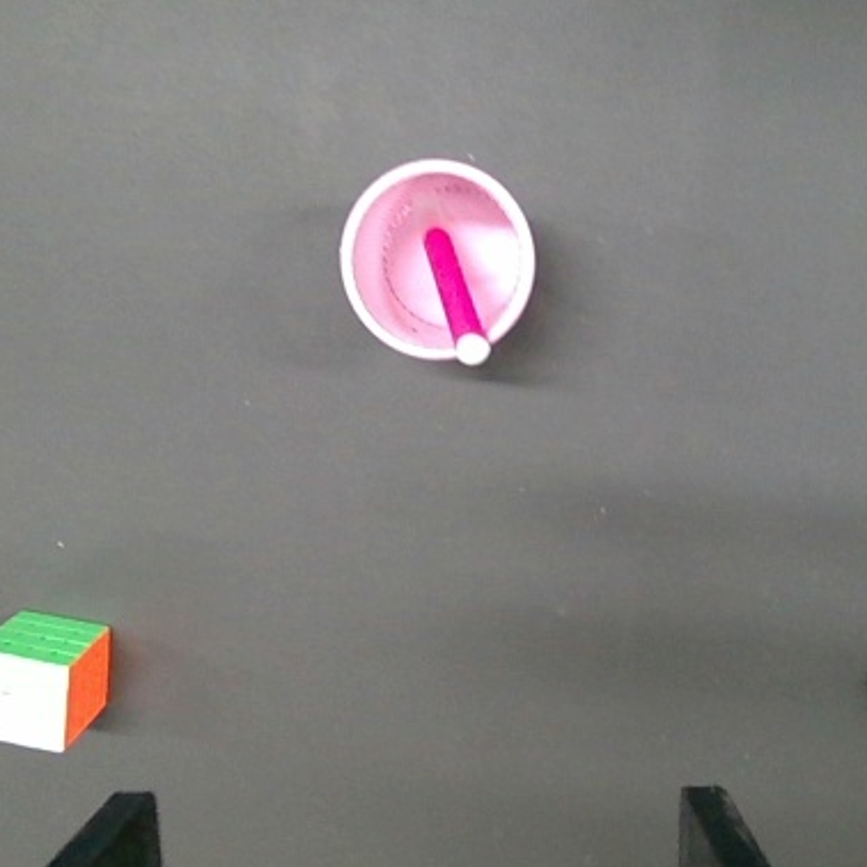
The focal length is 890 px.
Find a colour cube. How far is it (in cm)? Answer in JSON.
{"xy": [40, 677], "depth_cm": 53.8}
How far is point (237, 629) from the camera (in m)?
0.577
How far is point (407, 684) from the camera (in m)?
0.581
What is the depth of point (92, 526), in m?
0.562
